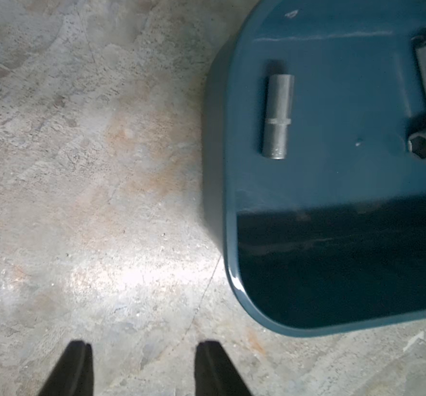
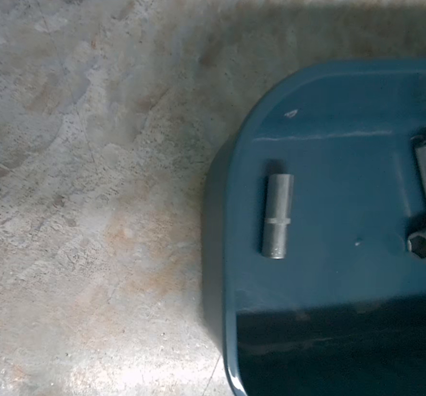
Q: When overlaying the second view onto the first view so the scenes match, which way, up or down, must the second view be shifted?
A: up
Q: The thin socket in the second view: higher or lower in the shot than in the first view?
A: lower
